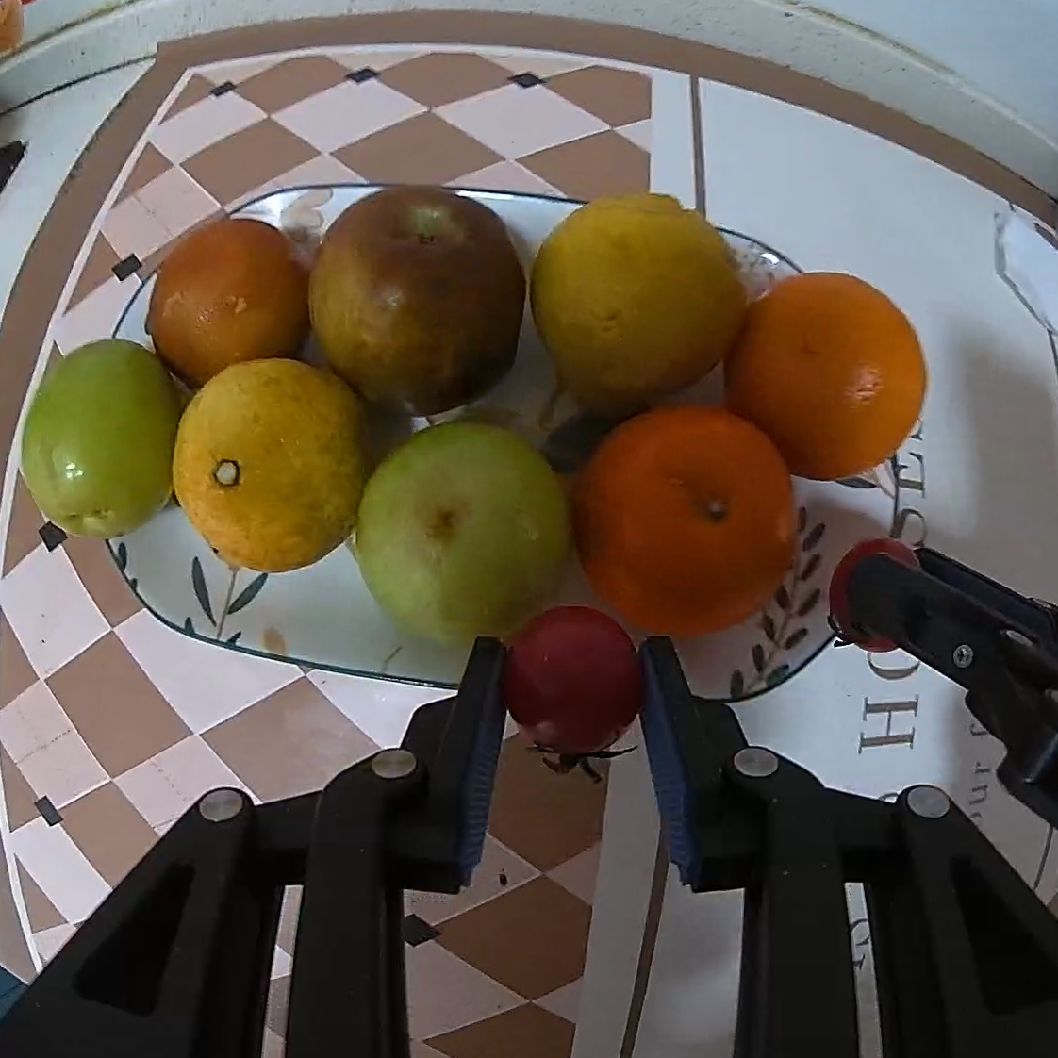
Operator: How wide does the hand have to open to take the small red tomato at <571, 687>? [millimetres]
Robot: 30 millimetres
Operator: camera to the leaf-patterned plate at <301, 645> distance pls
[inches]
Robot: 5.9 inches
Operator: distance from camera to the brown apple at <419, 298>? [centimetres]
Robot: 13.5 centimetres
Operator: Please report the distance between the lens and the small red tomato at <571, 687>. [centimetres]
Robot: 11.1 centimetres
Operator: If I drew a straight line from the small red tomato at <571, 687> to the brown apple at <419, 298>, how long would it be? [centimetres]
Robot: 9.9 centimetres
